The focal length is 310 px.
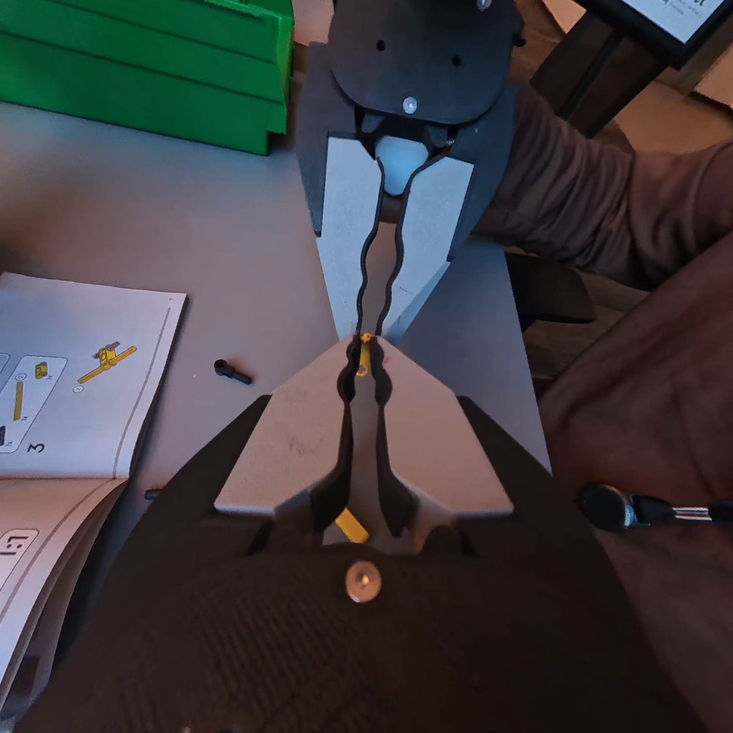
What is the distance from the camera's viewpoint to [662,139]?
279.2 centimetres

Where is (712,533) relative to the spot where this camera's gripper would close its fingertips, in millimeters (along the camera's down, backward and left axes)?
(112, -27, -202)

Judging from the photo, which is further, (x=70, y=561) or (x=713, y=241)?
(x=713, y=241)

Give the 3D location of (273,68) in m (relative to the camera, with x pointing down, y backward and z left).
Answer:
(-0.236, -0.244, 0.073)

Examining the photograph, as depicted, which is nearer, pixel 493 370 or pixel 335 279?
pixel 335 279

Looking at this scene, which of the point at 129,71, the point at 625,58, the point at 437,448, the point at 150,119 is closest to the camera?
the point at 437,448

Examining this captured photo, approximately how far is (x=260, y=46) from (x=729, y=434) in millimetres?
411

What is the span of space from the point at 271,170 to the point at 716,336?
1.246 feet

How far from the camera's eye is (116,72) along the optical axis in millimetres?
241

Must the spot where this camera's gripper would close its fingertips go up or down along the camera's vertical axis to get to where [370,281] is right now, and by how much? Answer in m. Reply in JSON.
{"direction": "up", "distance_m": 0.059}

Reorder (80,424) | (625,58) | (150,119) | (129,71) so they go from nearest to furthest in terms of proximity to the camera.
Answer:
(80,424) → (129,71) → (150,119) → (625,58)

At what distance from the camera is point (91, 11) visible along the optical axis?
0.210 m

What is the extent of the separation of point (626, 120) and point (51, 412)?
4.460 meters

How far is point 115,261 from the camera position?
21.4 centimetres

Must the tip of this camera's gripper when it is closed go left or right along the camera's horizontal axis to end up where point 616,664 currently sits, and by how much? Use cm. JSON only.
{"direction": "right", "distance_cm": 3.4}

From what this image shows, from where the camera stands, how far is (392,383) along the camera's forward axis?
0.101 metres

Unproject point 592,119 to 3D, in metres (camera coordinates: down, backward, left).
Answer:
(-0.586, -0.730, -0.537)

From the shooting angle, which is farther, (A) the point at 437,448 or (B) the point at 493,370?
(B) the point at 493,370

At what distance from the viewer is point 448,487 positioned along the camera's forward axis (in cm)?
6.9

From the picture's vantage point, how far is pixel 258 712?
0.125ft

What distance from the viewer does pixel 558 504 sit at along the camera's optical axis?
6.5 cm

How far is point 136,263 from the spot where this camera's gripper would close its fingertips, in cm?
18.3

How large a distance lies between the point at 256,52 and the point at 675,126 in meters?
4.659

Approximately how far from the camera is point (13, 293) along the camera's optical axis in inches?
7.25

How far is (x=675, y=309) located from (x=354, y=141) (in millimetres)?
277

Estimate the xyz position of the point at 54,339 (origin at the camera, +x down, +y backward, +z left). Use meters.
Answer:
(-0.016, -0.178, 0.180)

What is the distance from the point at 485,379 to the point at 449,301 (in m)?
0.078
